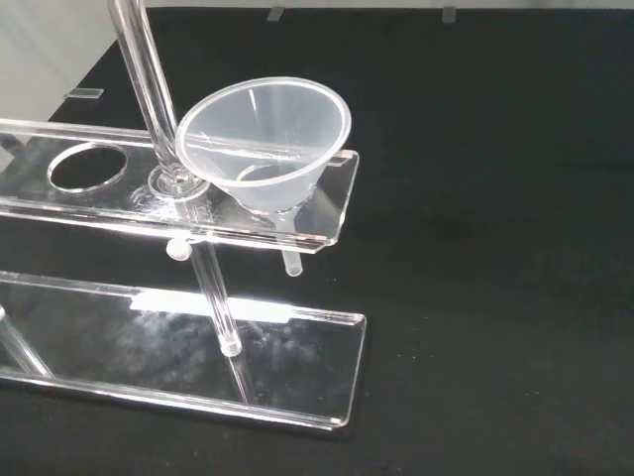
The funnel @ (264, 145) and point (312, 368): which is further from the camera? Point (312, 368).
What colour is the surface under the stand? Black
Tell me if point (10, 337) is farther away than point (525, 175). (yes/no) No.
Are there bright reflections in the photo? Yes, glare on the stand
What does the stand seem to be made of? Clear plastic, likely acrylic
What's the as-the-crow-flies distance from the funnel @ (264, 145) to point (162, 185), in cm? Approx. 6.1 centimetres.
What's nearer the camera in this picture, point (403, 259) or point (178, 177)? Point (178, 177).
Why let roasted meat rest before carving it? Resting helps the meat keep more of its juices when it is cut.
